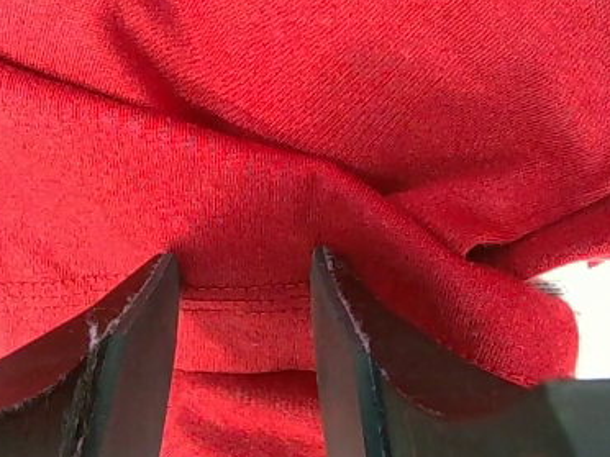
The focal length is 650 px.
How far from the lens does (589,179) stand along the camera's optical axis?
12.3cm

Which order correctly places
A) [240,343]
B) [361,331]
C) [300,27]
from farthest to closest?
[240,343], [300,27], [361,331]

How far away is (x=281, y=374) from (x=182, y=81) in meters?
0.073

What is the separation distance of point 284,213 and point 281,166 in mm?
11

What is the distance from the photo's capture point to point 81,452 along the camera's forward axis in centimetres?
7.3

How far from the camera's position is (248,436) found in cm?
16.1

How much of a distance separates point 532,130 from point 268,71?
5.0 centimetres

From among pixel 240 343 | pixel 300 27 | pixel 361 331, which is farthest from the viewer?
pixel 240 343

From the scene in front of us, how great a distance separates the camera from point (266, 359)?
15.2 cm

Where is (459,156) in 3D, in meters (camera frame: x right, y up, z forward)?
(0.030, 0.014, 0.128)

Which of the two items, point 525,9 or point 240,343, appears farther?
point 240,343

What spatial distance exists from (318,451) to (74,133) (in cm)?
9.4

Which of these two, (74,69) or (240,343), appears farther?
(240,343)

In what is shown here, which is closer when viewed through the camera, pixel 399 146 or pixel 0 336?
pixel 399 146

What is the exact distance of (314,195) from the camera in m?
0.130

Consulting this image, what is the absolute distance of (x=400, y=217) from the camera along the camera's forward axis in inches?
5.14

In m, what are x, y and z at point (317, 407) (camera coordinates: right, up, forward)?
(0.003, -0.041, 0.152)

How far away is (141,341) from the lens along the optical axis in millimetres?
105

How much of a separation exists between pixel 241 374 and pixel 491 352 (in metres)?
0.058

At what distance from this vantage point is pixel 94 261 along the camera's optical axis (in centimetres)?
14.9

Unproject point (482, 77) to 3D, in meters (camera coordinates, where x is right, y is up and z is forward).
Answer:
(0.032, 0.027, 0.116)

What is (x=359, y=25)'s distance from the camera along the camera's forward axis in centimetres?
11.5

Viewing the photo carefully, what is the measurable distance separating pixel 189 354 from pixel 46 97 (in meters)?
0.067
